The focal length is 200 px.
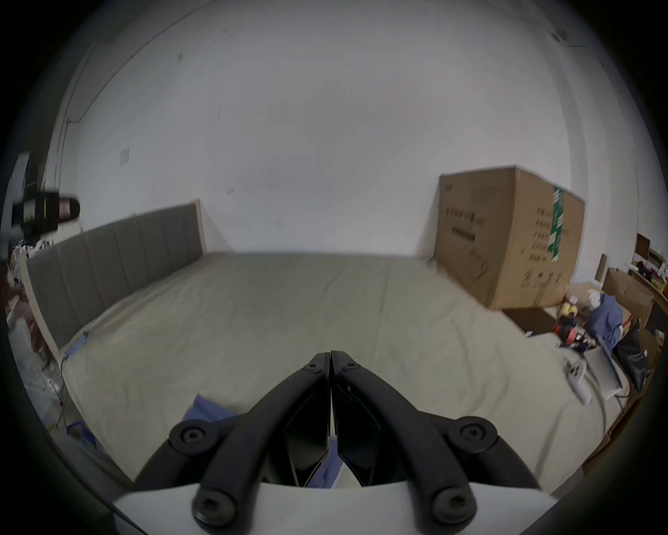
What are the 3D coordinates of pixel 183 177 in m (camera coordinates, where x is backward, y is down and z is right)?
(-1.047, -0.651, -1.078)

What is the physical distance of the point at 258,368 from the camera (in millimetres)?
365

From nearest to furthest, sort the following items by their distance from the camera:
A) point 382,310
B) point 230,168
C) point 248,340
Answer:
point 248,340, point 382,310, point 230,168

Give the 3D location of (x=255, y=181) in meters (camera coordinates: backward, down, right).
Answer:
(-1.049, -0.518, -0.472)

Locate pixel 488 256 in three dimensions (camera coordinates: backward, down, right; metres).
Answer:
(-0.575, -0.042, 0.557)

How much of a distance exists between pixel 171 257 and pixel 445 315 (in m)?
1.33

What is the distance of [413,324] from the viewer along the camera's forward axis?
1.675ft

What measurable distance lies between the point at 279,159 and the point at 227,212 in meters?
0.48

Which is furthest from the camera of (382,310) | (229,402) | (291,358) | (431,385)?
(382,310)

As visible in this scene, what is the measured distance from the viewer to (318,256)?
107.9 cm

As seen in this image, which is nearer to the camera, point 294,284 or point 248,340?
point 248,340

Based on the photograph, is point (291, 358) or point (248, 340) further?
point (248, 340)

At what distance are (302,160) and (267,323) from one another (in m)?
0.89

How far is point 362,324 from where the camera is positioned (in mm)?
519

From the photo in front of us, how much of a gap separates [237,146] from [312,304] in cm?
107.1

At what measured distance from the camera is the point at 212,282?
752 mm

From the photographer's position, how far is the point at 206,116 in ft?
2.91

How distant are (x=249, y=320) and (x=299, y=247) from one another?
71.1 centimetres

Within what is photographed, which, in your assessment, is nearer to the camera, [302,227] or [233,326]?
[233,326]

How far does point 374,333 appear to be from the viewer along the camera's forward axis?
483 millimetres

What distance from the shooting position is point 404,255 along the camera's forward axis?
1.14m

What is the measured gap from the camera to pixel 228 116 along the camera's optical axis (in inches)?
35.21

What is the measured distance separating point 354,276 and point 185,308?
0.67m
